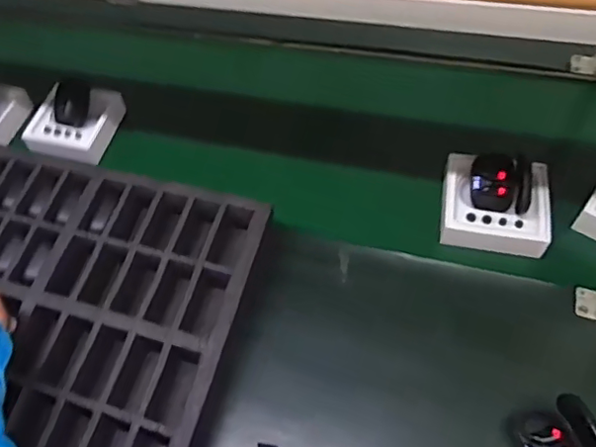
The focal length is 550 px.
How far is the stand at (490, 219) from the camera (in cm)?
79.4
